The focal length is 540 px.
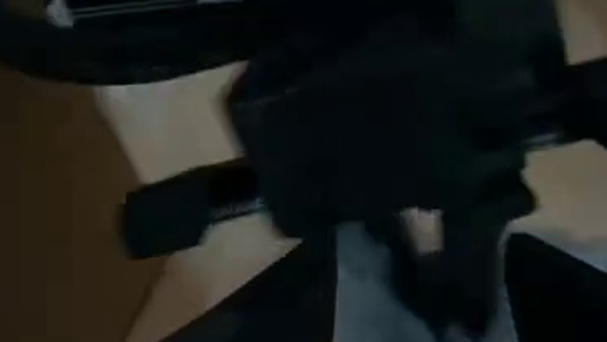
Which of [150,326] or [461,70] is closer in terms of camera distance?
[461,70]

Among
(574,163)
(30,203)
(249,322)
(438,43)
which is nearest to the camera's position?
(249,322)

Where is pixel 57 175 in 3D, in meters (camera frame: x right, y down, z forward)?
(-0.107, 0.002, 0.250)

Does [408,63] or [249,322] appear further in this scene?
[408,63]

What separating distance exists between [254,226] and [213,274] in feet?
0.132

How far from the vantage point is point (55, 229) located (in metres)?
0.251

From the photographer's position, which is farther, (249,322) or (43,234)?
(43,234)

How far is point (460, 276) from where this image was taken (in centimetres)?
16.6

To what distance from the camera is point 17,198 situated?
0.759 feet

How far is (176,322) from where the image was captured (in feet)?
1.014

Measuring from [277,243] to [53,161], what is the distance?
0.137m

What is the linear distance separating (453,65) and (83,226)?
21.6 centimetres

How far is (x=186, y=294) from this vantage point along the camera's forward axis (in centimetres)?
32.0

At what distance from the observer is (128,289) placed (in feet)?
1.003

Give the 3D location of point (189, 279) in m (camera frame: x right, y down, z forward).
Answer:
(-0.065, 0.064, 0.327)

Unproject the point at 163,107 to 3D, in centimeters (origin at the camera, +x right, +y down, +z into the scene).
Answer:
(-11.3, -5.2, 45.6)

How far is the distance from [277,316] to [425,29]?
0.063 metres

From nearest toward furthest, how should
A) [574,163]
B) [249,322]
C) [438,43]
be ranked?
1. [249,322]
2. [438,43]
3. [574,163]

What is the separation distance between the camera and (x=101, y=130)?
27.6cm

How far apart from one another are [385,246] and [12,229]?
15.4 centimetres

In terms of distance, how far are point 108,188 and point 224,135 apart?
0.143 metres

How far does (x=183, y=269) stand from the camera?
33.3cm

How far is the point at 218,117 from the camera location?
43.7cm
